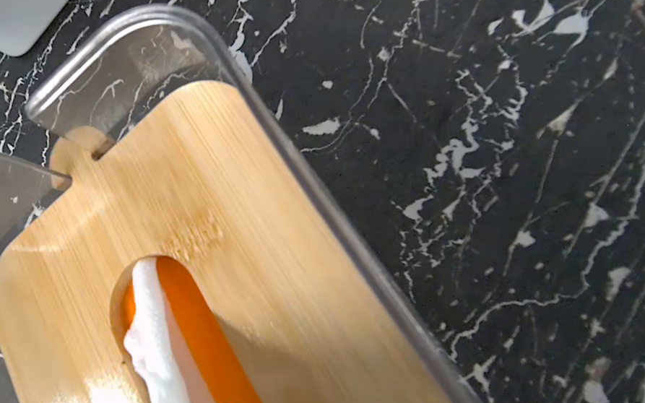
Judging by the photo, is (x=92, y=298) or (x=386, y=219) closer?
(x=92, y=298)

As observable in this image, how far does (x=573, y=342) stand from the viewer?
0.618ft

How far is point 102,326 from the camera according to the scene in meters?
0.134

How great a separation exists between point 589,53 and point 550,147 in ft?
0.113

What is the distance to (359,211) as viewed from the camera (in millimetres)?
206

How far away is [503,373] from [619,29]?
4.71 inches

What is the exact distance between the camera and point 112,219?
13.9 centimetres

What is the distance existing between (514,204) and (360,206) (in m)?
0.053

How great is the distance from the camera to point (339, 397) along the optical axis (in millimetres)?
120

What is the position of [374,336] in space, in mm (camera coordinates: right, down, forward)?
(11, 29, 120)

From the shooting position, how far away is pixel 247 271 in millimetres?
128

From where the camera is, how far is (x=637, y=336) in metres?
0.186

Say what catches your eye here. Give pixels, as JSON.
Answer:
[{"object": "clear tissue box", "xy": [336, 293]}]

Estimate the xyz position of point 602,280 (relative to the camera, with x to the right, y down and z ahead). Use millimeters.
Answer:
(88, 24, 190)

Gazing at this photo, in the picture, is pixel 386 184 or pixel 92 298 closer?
pixel 92 298

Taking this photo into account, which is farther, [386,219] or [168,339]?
[386,219]

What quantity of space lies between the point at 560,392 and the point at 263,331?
0.113 meters

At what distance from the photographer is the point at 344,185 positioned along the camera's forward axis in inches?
8.18
